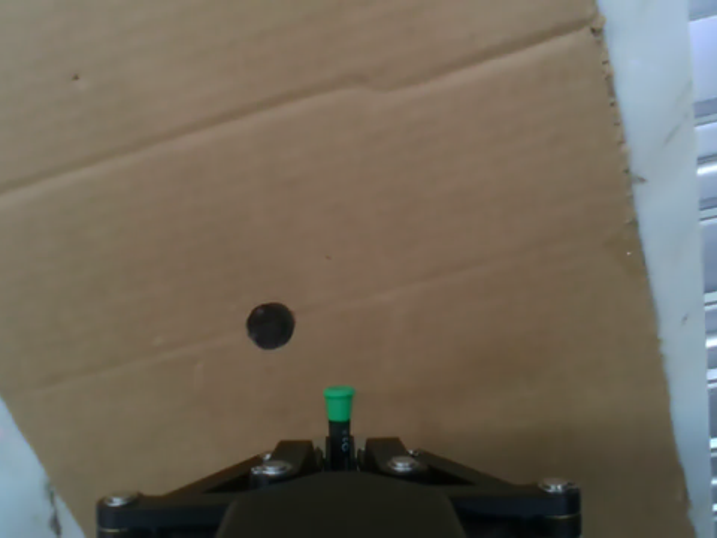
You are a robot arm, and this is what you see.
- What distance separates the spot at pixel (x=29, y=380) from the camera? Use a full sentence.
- The spot at pixel (x=29, y=380) lies at roughly 30.7cm from the camera.
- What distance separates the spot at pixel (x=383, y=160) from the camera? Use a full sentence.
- The spot at pixel (x=383, y=160) lies at roughly 26.1cm from the camera.
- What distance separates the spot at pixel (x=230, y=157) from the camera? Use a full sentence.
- The spot at pixel (x=230, y=157) lies at roughly 26.2cm from the camera.
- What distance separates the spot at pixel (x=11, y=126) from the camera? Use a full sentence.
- The spot at pixel (x=11, y=126) lies at roughly 25.9cm from the camera.
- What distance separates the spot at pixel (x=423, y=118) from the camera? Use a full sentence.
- The spot at pixel (x=423, y=118) lies at roughly 25.4cm from the camera.
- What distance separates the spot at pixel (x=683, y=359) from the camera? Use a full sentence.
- The spot at pixel (x=683, y=359) lies at roughly 30.0cm from the camera.
